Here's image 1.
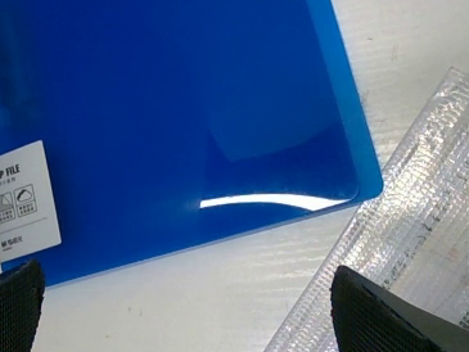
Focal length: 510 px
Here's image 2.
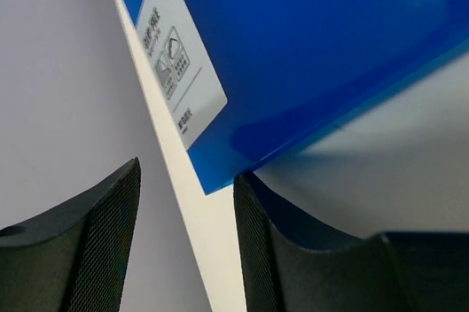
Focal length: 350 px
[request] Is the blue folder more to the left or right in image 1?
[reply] Left.
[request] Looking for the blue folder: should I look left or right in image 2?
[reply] Right.
